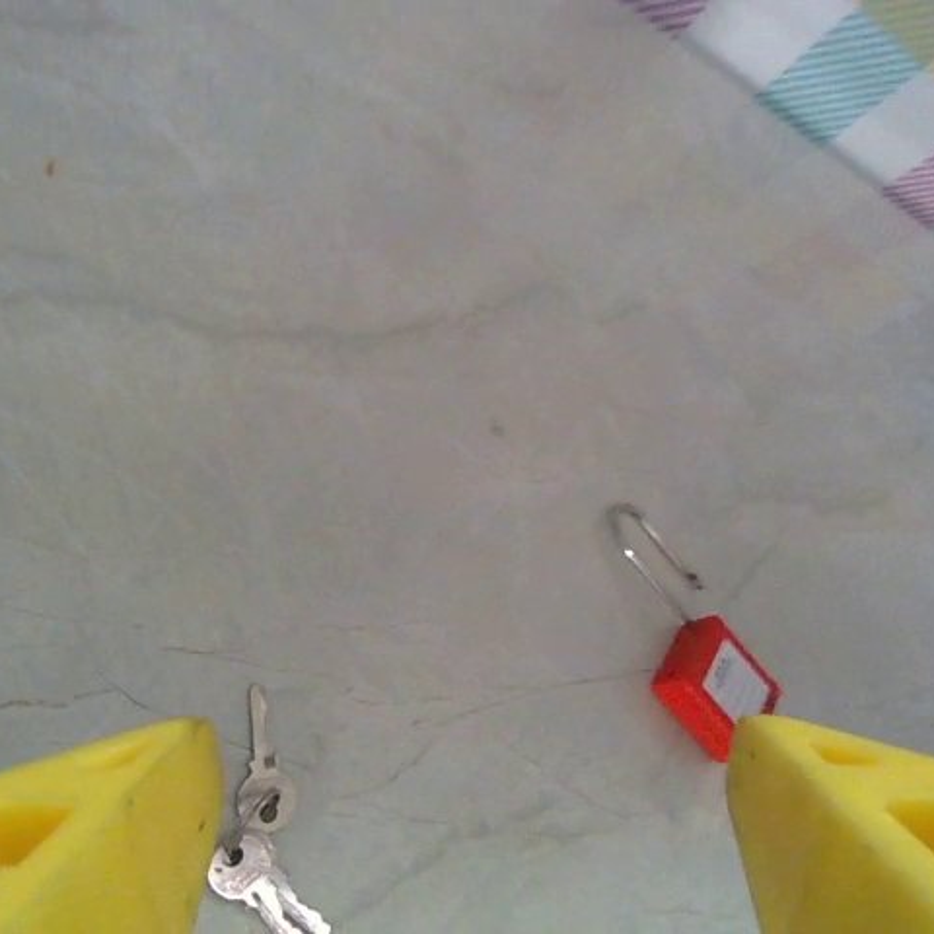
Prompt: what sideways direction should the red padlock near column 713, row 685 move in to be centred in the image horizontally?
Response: left

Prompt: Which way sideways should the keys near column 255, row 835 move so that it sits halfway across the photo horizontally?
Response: right

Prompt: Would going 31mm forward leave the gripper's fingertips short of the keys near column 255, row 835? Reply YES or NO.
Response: YES

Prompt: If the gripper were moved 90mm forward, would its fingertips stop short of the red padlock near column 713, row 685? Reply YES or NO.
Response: YES

